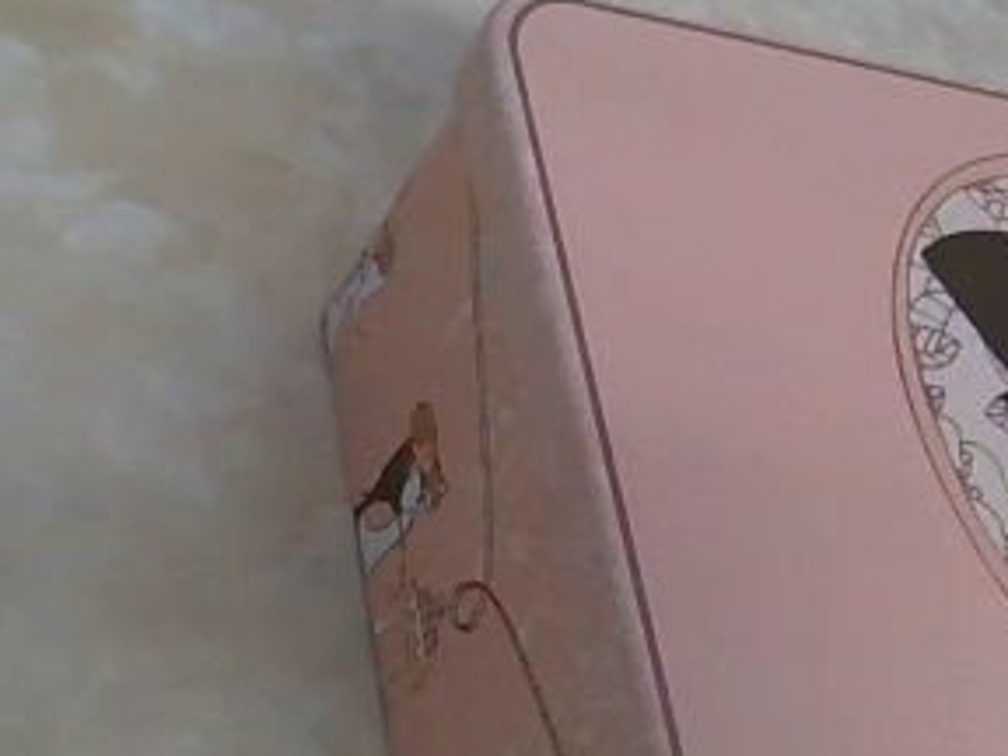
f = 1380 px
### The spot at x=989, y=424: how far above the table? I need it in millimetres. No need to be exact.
86 millimeters.

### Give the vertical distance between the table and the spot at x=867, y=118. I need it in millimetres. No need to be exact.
86 millimeters.

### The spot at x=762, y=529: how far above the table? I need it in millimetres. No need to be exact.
85 millimeters.

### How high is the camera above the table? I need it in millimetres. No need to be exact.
223 millimeters.

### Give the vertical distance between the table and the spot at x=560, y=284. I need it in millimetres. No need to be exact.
85 millimeters.

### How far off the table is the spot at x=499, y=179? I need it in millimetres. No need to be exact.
79 millimeters.

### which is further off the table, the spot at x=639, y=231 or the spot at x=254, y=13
The spot at x=639, y=231.

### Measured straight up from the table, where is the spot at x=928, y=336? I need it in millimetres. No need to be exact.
86 millimeters.

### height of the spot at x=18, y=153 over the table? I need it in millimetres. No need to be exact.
0 millimeters.

